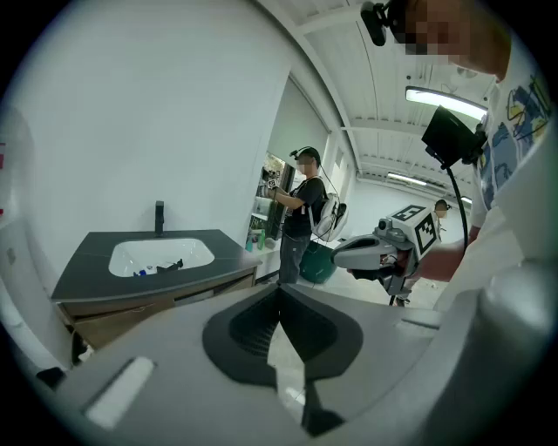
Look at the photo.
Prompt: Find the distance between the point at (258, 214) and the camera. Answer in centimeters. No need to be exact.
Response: Depth: 162 cm.

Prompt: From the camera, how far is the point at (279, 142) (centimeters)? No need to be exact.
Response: 132 cm or so.

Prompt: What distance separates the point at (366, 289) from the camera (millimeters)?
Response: The point at (366, 289) sits about 1782 mm away.

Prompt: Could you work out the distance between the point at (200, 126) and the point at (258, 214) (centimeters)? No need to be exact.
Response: 115 cm or so.

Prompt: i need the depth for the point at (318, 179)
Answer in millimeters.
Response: 1009 mm.

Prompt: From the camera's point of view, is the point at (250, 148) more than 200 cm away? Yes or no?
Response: no

